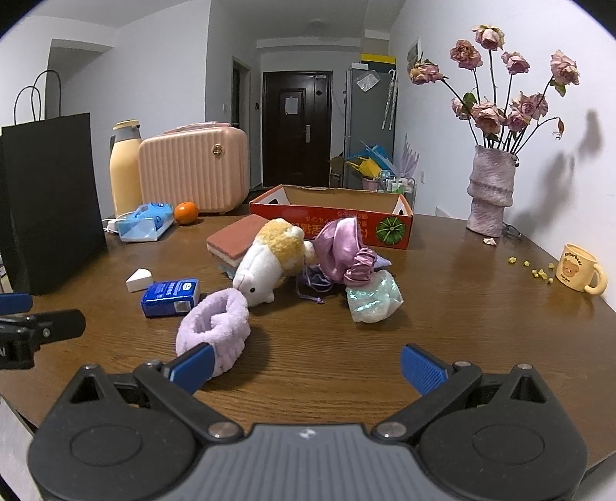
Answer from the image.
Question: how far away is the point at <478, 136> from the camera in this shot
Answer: About 104 centimetres.

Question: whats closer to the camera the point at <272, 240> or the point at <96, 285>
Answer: The point at <272, 240>.

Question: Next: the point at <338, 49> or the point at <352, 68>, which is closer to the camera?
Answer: The point at <352, 68>.

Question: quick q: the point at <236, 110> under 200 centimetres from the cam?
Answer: Nope.

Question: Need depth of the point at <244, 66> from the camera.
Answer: About 325 centimetres.

